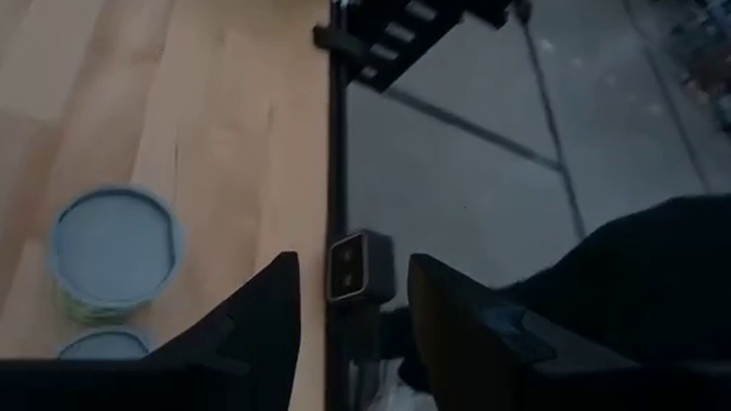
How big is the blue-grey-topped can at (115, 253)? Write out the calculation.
Real span ≈ 6.5 cm
Opposite edges: (91, 192), (137, 308)
Span in the image = sqrt((137 - 91)^2 + (308 - 192)^2) = 125 px
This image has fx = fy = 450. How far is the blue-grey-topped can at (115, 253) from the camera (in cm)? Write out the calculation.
Depth = focal length * real span / span in the image = 450 * 6.5 / 125 = 23.4 cm
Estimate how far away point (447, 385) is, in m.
0.083
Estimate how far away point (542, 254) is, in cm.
201.1
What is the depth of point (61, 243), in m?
0.219
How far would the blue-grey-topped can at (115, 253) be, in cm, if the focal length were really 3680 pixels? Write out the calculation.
Depth = focal length * real span / span in the image = 3680 * 6.5 / 125 = 191.4 cm
